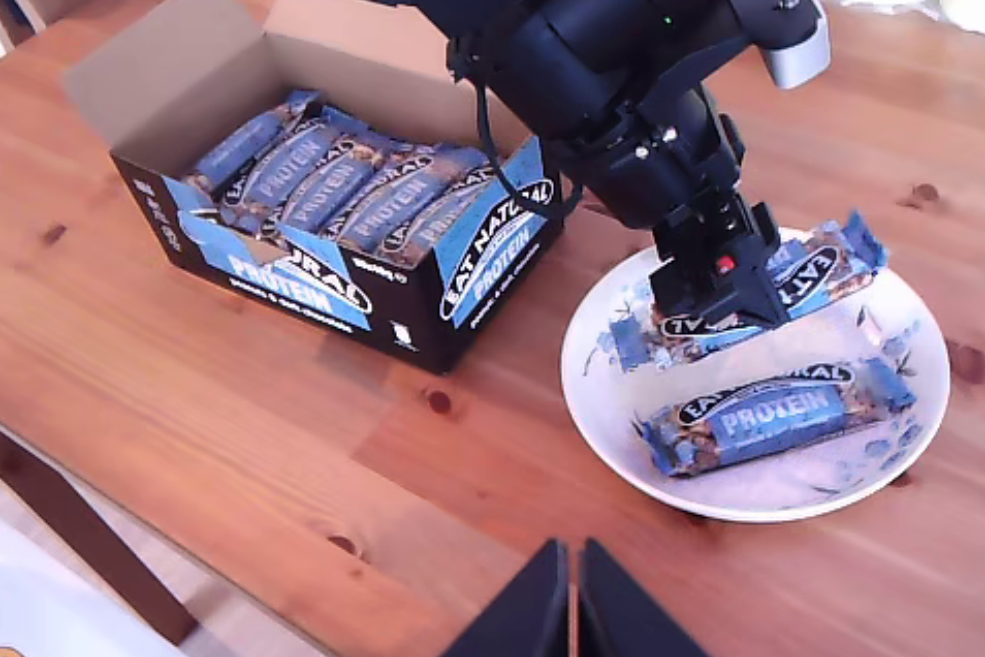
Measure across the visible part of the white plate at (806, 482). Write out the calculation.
True size ≈ 18.8 cm
Edges: (562, 372), (944, 408)
Apparent size = √((944 − 562)² + (408 − 372)²) = 384 px
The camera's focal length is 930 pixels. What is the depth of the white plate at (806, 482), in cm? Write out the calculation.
Distance from the camera = focal length × true size / apparent size = 930 × 18.8 / 384 = 45.5 cm
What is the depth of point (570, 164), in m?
0.383
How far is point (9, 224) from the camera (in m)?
0.672
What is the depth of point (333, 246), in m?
0.491
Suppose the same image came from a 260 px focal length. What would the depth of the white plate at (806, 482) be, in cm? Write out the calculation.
Distance from the camera = focal length × true size / apparent size = 260 × 18.8 / 384 = 12.7 cm
